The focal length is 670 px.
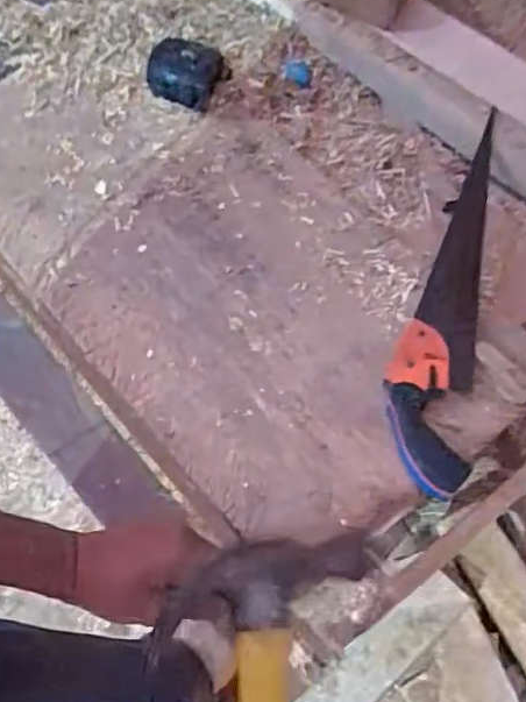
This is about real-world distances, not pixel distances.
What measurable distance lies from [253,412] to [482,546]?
19.56 inches

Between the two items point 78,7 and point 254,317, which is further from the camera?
point 78,7

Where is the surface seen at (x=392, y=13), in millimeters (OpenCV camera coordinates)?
(158, -399, 891)

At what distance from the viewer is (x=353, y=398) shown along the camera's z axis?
63.5cm

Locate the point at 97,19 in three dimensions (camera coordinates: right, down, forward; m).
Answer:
(-0.201, -0.389, 0.885)

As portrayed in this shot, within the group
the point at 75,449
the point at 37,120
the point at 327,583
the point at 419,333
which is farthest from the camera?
the point at 75,449

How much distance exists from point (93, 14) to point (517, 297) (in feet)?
2.00

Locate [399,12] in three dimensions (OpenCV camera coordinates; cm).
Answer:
(16.6, -40.1, 89.3)

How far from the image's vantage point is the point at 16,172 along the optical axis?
0.79m

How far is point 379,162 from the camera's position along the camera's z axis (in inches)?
33.11

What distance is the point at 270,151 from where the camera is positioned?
825 millimetres

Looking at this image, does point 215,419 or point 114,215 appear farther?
point 114,215

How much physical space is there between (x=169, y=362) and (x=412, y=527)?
27.9 cm

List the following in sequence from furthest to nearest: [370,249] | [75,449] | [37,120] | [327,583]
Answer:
[75,449] → [37,120] → [370,249] → [327,583]

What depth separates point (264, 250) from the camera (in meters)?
0.73

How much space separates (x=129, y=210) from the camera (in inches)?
29.84

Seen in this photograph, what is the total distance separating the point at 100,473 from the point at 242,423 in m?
0.43

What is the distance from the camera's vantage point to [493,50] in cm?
87.1

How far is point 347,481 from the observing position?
59.3 cm

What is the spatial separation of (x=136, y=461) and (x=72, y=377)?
186 mm

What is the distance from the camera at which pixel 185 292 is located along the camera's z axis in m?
0.69

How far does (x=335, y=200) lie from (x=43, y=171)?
32.8 centimetres

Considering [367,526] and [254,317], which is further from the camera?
[254,317]
